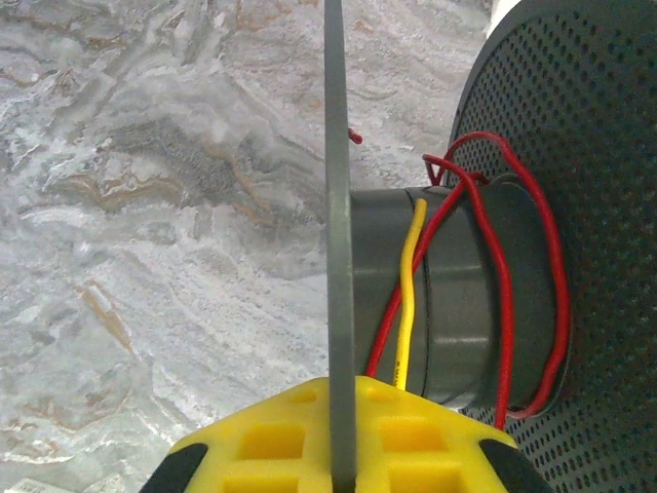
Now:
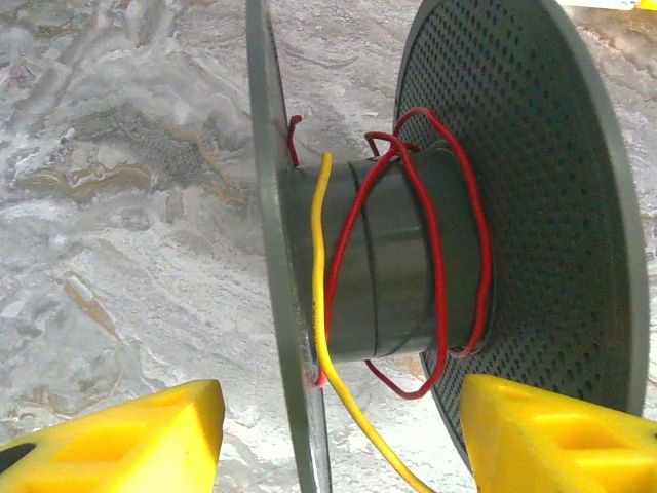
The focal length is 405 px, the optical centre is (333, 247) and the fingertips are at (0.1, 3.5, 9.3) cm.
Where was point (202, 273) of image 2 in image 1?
[224, 293]
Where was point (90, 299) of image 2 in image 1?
[108, 310]
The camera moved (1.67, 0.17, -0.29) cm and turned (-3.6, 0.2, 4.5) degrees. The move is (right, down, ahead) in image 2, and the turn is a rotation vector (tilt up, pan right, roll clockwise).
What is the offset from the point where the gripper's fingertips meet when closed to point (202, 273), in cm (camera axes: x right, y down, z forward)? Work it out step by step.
Match in image 1: (224, 293)
Lens distortion: small
Corrected for the turn = (224, 293) rotated by (3.6, -0.2, -4.5) degrees = (226, 276)
Shift in x = 226 - 202 = 24 px
Pixels from centre = 226 - 333 = -107 px
Depth = (focal length × move right - pixels from centre × move ahead) / shift = (405 × 1.67 - (-107) × (-0.29)) / 24 = (676.35 - 31.03) / 24 = 645.32 / 24 = 26.9 cm
Right of the camera = (x - centre x) × depth / focal length = (202 - 333) × 26.9 / 405 = -8.7 cm
Down from the camera = (y - centre y) × depth / focal length = (273 - 247) × 26.9 / 405 = 1.7 cm
Offset = (right, down, depth) - fingertips = (-8.7, 1.7, 26.9) - (0.1, 3.5, 9.3) = (-8.8, -1.8, 17.6) cm
Between the fingers? no
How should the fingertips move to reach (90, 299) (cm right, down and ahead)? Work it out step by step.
Match in image 1: (108, 310)
Lens distortion: small
Corrected for the turn = (108, 310) rotated by (3.6, -0.2, -4.5) degrees = (113, 302)
Shift in x = 113 - 90 = 23 px
Pixels from centre = 113 - 333 = -220 px
Depth = (focal length × move right - pixels from centre × move ahead) / shift = (405 × 1.67 - (-220) × (-0.29)) / 23 = (676.35 - 63.8) / 23 = 612.55 / 23 = 26.6 cm
Right of the camera ≈ -16.2 cm
Down from the camera ≈ 3.5 cm
Offset = (right, down, depth) - fingertips = (-16.2, 3.5, 26.6) - (0.1, 3.5, 9.3) = (-16.3, 0.0, 17.3) cm
Between the fingers? no
